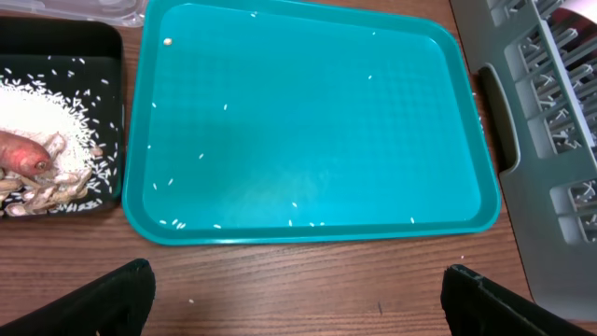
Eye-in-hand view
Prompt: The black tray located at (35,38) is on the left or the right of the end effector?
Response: It's left for the black tray.

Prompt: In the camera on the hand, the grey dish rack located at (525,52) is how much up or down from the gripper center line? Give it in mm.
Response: You need 38 millimetres up.

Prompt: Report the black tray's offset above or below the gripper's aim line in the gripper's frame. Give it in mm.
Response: Moving 58 millimetres up aligns it.

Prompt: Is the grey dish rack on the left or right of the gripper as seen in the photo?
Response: Right, that's it.

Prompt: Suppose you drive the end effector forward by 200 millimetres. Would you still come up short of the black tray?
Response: Yep

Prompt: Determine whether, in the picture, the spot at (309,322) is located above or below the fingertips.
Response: The spot at (309,322) appears below the fingertips in the picture.

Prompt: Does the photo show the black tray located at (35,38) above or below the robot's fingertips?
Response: The black tray located at (35,38) appears above the robot's fingertips in the photo.

